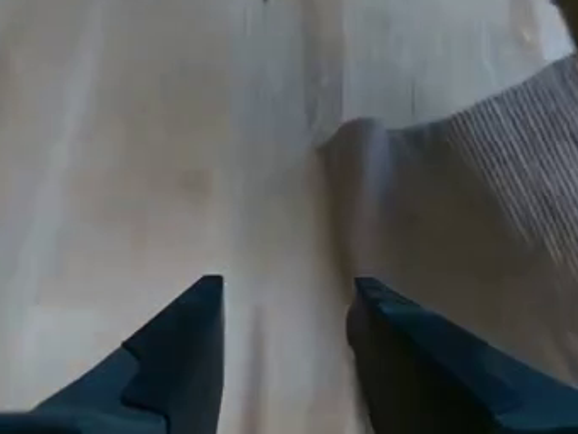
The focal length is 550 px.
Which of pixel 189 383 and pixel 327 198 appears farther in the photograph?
pixel 327 198

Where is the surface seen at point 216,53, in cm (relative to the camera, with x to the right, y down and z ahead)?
(-2.6, -5.8, 19.4)

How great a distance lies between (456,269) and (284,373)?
0.208ft

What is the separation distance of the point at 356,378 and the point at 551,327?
6.4cm

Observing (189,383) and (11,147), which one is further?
(11,147)

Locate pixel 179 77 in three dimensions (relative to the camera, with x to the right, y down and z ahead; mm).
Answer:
(-38, -48, 185)

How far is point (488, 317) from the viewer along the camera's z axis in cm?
17.0

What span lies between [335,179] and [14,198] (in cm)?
9.8

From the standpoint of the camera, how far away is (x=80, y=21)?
0.187m

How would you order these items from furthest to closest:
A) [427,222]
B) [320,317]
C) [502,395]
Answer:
1. [427,222]
2. [320,317]
3. [502,395]

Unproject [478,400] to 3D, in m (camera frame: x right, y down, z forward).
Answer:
(0.021, 0.020, 0.063)

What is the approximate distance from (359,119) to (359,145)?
11mm

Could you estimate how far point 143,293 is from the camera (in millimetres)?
149

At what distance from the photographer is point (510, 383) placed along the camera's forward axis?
67 millimetres

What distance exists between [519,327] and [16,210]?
151 millimetres

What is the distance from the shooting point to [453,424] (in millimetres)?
68

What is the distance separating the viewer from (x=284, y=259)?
16.3 centimetres

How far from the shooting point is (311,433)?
0.469ft

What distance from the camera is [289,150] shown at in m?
0.182

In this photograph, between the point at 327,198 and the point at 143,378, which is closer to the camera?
the point at 143,378

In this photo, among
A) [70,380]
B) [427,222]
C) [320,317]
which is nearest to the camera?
[70,380]

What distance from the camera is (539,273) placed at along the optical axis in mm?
174

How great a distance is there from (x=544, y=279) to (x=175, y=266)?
0.365ft
